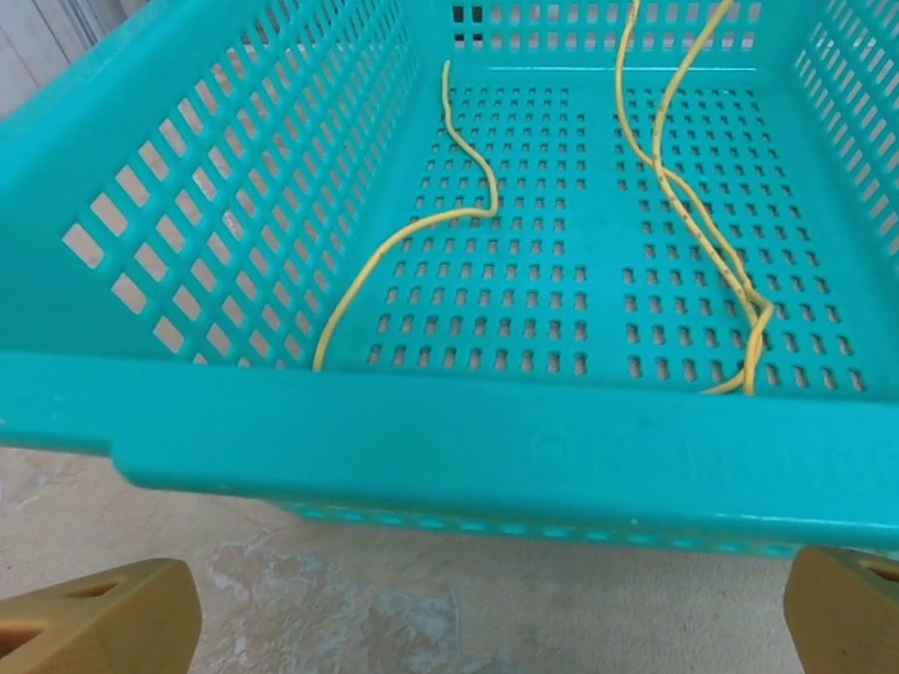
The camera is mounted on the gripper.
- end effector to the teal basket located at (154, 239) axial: 6.8 centimetres.
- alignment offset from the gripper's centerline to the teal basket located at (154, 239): 7.9 centimetres left, then 3.7 centimetres up.
